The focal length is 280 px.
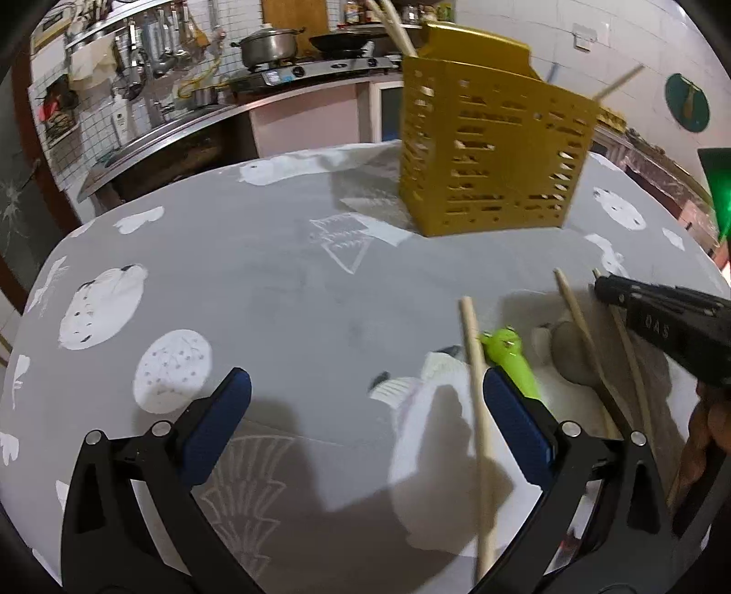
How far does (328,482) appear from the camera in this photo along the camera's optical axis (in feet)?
0.331

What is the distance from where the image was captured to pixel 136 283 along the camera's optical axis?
0.179 m

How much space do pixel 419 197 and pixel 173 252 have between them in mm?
209

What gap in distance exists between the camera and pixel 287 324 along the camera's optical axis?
156 millimetres

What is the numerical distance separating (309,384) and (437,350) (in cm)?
6.8

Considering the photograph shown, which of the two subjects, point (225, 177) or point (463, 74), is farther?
point (225, 177)

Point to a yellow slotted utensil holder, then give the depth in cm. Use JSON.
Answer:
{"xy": [489, 151], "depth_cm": 15.8}

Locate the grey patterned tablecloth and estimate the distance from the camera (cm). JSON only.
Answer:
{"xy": [273, 282], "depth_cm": 17.7}

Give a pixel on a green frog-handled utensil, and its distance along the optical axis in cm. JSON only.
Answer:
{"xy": [511, 354], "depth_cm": 12.8}

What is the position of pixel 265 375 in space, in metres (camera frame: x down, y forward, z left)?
(0.044, 0.136, 0.052)

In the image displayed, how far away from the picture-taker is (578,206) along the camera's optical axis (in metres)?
0.241

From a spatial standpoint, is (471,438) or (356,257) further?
(356,257)

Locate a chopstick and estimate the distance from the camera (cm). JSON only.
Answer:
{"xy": [474, 387], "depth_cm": 12.9}

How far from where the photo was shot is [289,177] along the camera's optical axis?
26.7 cm

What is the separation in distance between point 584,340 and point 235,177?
35.1cm

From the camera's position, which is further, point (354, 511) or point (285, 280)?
point (285, 280)

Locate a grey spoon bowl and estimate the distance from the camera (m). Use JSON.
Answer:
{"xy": [570, 361], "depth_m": 0.130}

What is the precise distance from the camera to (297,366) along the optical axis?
13.9cm

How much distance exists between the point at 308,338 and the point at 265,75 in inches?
40.40

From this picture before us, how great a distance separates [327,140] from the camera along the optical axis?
109.2 cm

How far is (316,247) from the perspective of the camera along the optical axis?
0.197 m

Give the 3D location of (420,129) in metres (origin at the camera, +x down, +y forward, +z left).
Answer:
(-0.111, 0.170, -0.038)

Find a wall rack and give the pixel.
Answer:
[151, 50]
